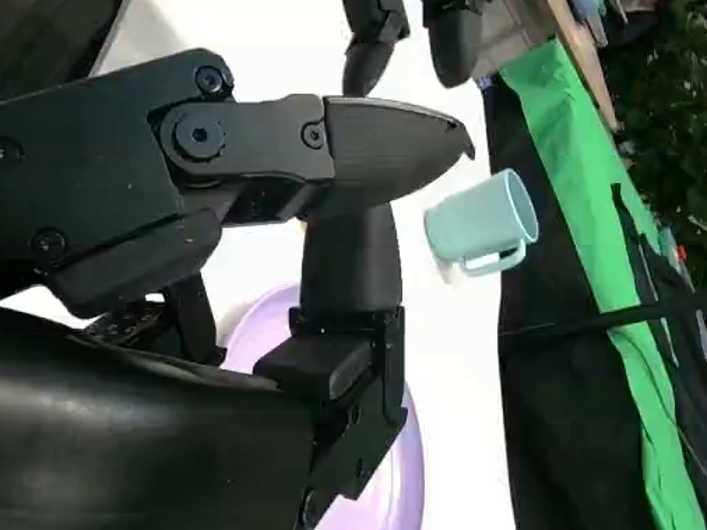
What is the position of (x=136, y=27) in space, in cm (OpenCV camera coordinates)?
(-12.8, -14.0, 32.0)

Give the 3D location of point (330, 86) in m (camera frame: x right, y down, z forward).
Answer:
(-0.020, -0.151, 0.471)

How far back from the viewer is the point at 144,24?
32.6 centimetres

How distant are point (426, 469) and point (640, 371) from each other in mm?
496

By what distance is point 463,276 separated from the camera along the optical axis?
0.59 m

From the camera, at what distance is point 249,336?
301mm

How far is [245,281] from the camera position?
327 millimetres

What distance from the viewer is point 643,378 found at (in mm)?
775

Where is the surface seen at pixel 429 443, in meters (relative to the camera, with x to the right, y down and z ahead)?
(0.060, 0.143, 0.432)

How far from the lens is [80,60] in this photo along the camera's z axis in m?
0.97

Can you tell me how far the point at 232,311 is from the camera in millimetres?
308

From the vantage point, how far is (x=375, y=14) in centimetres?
26.2

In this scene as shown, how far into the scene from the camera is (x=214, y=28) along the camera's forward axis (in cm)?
37.3
